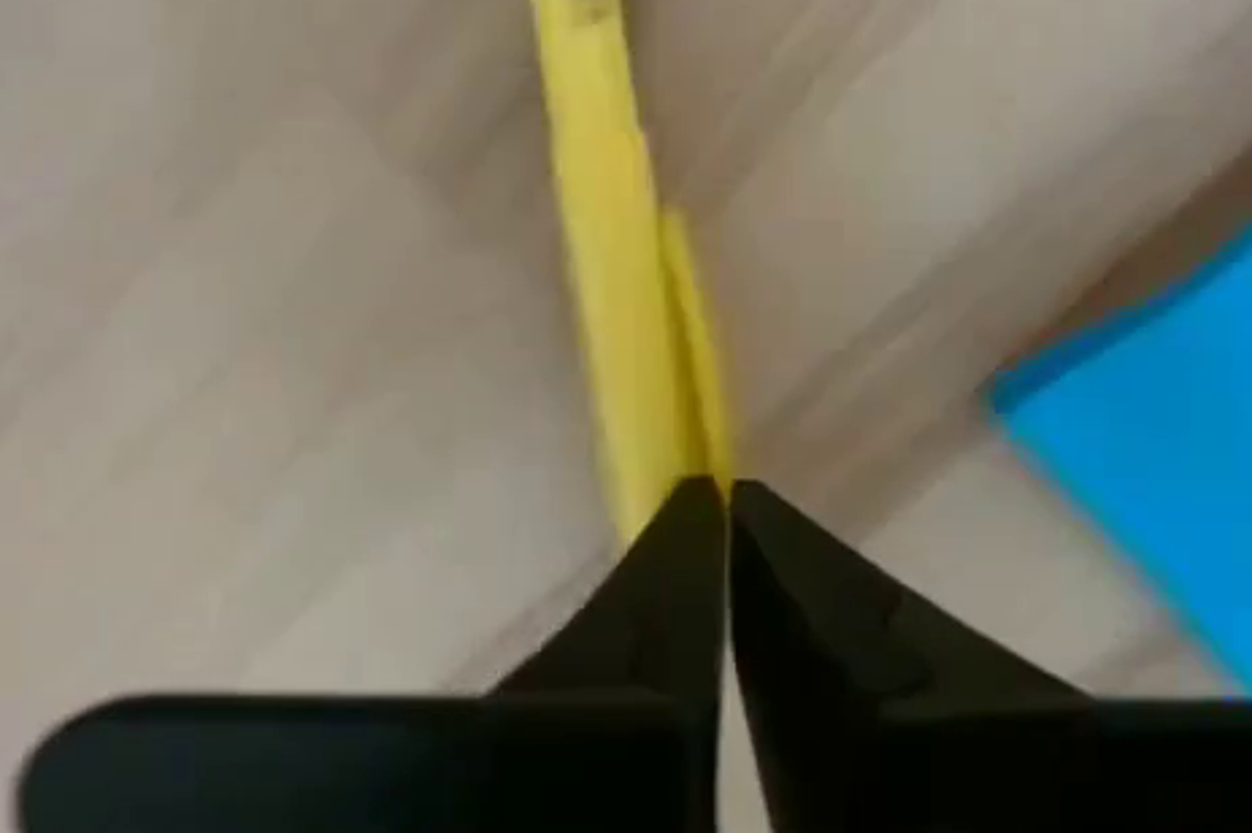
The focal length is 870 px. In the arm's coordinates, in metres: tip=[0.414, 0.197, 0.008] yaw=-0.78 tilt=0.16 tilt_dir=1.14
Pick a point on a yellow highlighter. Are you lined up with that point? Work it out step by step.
Yellow highlighter: at (631, 260)
Where the gripper would land: (713, 496)
Offset right in the image ≈ -0.010 m
Offset up in the image ≈ 0.031 m
Image right, in the arm's axes = (cos(yaw), sin(yaw)) = (cos(-0.78), sin(-0.78)) = (0.711, -0.703)
Image up, in the arm's axes = (-sin(yaw), cos(yaw)) = (0.703, 0.711)
Move = offset right × image right + offset up × image up = -0.010 × (0.711, -0.703) + 0.031 × (0.703, 0.711) = (0.015, 0.029) m
Goal = tip + move = (0.414, 0.197) + (0.015, 0.029) = (0.429, 0.226) m
Length of the move = √(0.015² + 0.029²) = 0.033 m
Lined up (within 0.02 m)? 0.033 ≥ 0.02, so no
